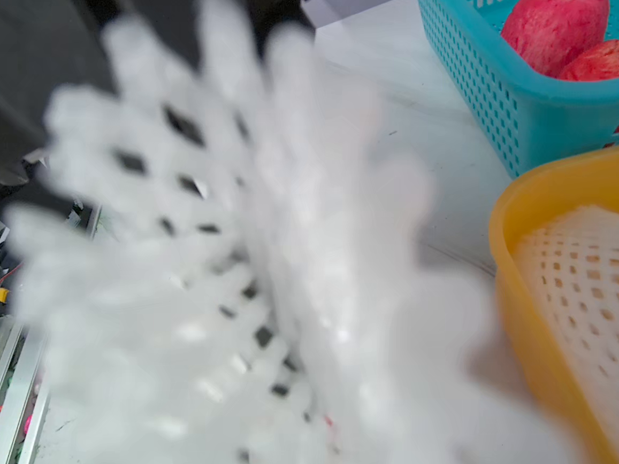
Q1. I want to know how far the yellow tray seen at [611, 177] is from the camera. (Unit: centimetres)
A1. around 19.6 centimetres

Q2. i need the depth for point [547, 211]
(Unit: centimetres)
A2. around 20.4 centimetres

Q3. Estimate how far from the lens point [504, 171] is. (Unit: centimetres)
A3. around 28.7 centimetres

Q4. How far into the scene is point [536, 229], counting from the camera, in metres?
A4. around 0.203 metres

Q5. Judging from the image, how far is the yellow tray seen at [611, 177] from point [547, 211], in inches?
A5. around 1.2 inches

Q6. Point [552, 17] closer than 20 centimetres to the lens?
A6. no

